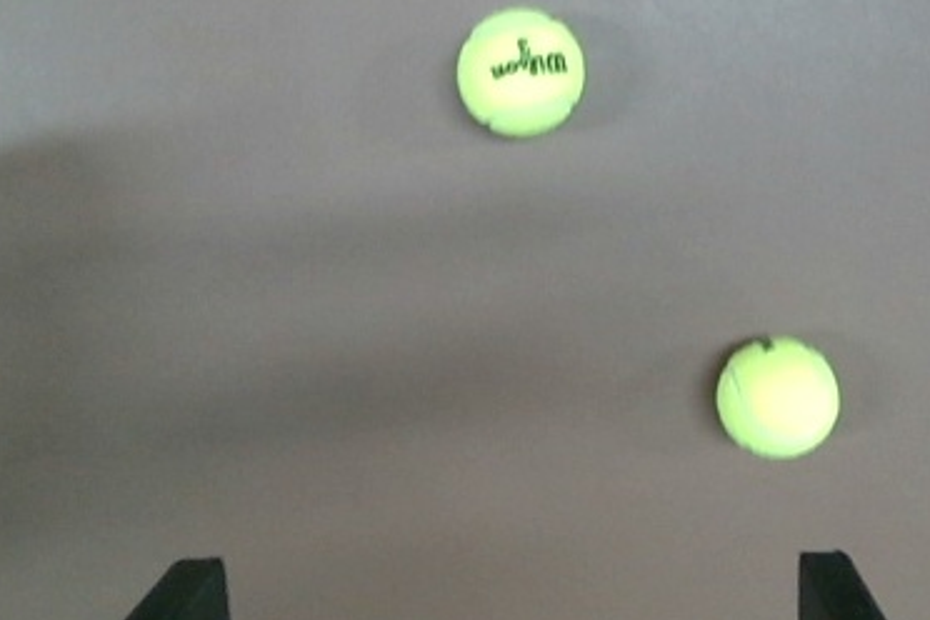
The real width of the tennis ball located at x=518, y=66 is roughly 66 mm.
